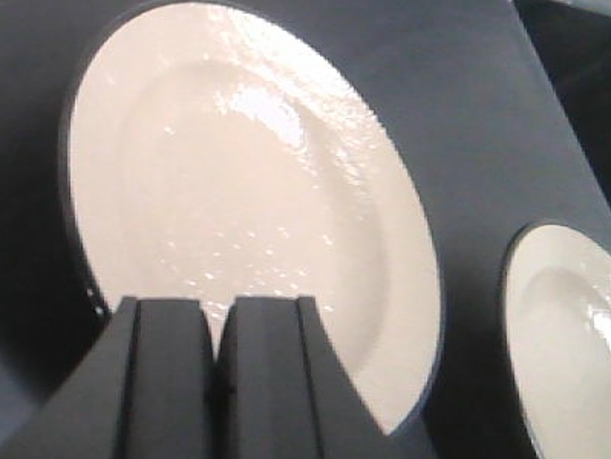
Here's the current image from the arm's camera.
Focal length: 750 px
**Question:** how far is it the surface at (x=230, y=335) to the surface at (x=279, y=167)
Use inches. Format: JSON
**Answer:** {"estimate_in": 10.7}

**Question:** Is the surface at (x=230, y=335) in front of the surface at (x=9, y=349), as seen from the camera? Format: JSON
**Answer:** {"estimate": true}

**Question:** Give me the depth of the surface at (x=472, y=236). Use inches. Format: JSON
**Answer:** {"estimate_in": 22.1}

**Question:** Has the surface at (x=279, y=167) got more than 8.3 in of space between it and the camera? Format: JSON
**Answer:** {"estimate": true}

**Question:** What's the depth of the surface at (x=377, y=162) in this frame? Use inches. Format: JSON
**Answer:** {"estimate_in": 16.1}

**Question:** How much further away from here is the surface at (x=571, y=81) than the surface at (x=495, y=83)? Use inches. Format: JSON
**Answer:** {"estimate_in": 10.4}

